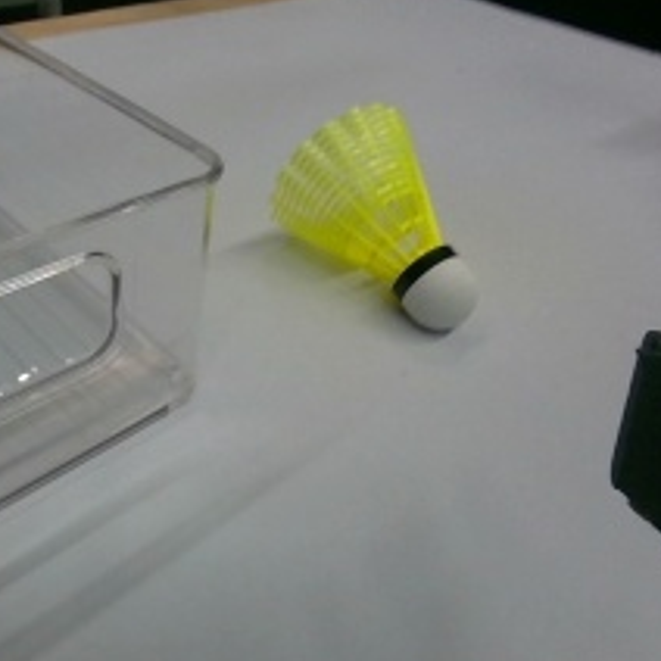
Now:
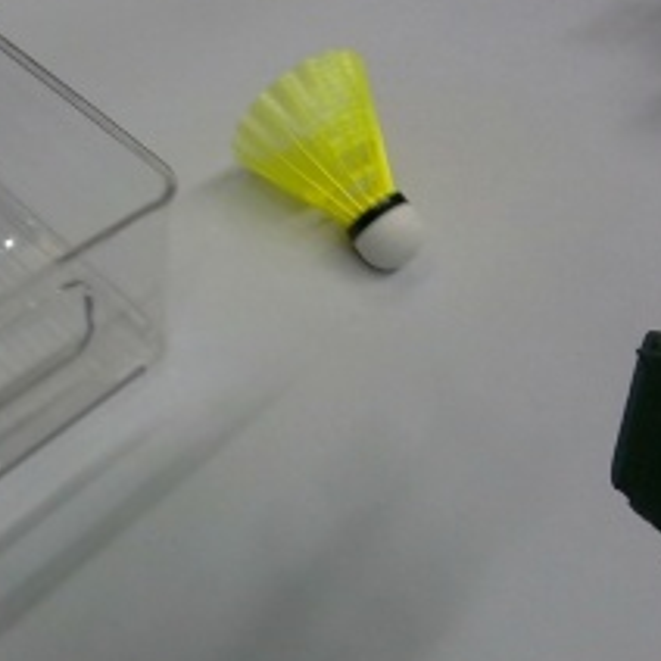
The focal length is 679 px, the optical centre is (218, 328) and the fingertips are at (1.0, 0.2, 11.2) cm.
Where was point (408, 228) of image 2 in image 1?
[460, 281]
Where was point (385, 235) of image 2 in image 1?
[435, 288]
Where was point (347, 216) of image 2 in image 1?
[393, 270]
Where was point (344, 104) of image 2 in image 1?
[390, 154]
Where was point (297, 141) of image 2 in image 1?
[341, 188]
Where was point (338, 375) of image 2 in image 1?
[389, 432]
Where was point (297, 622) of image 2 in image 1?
out of view
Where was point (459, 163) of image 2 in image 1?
[504, 241]
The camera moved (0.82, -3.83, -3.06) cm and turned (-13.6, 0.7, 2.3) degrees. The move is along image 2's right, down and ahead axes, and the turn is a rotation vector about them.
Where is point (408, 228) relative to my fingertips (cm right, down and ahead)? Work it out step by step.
Match in image 1: (460, 281)
Lens distortion: small
With the camera's turn undone = (460, 281) rotated by (13.6, -0.7, -2.3) degrees = (457, 104)
Shift in y = 104 − 228 = -124 px
Pixels from centre = 104 − 328 = -224 px
Depth = (focal length × move down − pixels from centre × move ahead) ÷ shift = (679 × (-3.83) − (-224) × (-3.06)) ÷ (-124) = (-2600.57 − 685.44) ÷ (-124) = -3286.01 ÷ (-124) = 26.5 cm
Right of the camera = (x − centre x) × depth ÷ focal length = (408 − 218) × 26.5 ÷ 679 = 7.4 cm
Down from the camera = (y − centre y) × depth ÷ focal length = (228 − 328) × 26.5 ÷ 679 = -3.9 cm
Offset = (right, down, depth) − fingertips = (7.4, -3.9, 26.5) − (1.0, 0.2, 11.2) = (6.4, -4.1, 15.3) cm
Is that point where the fingertips would close? no
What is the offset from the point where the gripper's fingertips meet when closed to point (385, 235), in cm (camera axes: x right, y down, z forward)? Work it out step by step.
Match in image 1: (435, 288)
Lens distortion: small
With the camera's turn undone = (435, 288) rotated by (13.6, -0.7, -2.3) degrees = (430, 112)
Shift in y = 112 − 235 = -123 px
Pixels from centre = 112 − 328 = -216 px
Depth = (focal length × move down − pixels from centre × move ahead) ÷ shift = (679 × (-3.83) − (-216) × (-3.06)) ÷ (-123) = (-2600.57 − 660.96) ÷ (-123) = -3261.53 ÷ (-123) = 26.5 cm
Right of the camera = (x − centre x) × depth ÷ focal length = (385 − 218) × 26.5 ÷ 679 = 6.5 cm
Down from the camera = (y − centre y) × depth ÷ focal length = (235 − 328) × 26.5 ÷ 679 = -3.6 cm
Offset = (right, down, depth) − fingertips = (6.5, -3.6, 26.5) − (1.0, 0.2, 11.2) = (5.5, -3.8, 15.3) cm
Is that point where the fingertips would close? no
